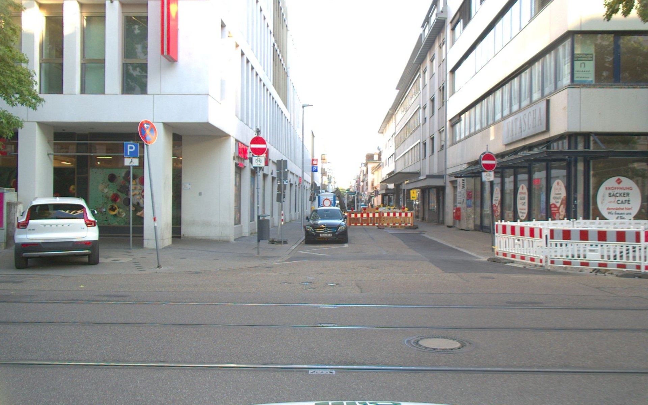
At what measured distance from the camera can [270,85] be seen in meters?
31.5

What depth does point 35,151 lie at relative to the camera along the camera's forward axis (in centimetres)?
1723

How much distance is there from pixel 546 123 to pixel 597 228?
15.1 feet

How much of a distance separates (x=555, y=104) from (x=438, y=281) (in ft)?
33.1

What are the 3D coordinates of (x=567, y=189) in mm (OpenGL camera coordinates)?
(7967, 317, -18257)

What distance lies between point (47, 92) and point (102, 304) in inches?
485

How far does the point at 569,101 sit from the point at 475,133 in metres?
11.9

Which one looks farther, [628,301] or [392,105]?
[392,105]

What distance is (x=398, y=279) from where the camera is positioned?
37.6 feet

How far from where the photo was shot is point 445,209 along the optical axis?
3764 centimetres

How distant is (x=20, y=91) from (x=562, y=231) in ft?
48.5

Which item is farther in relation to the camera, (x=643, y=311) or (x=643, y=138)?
(x=643, y=138)

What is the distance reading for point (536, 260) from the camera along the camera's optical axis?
46.5 ft

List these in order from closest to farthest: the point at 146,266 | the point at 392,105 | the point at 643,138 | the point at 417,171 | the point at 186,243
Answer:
the point at 146,266, the point at 186,243, the point at 643,138, the point at 417,171, the point at 392,105

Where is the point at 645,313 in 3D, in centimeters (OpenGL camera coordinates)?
(454, -156, -782)

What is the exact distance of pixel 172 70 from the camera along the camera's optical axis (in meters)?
17.1

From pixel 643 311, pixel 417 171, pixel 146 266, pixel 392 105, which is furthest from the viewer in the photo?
pixel 392 105

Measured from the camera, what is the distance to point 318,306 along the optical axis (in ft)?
27.2

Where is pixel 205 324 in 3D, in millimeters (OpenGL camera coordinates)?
(-1602, -1534, -7025)

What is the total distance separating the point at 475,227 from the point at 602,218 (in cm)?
1558

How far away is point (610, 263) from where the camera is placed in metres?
12.9

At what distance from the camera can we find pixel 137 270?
13.2 m

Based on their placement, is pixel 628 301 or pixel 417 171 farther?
pixel 417 171
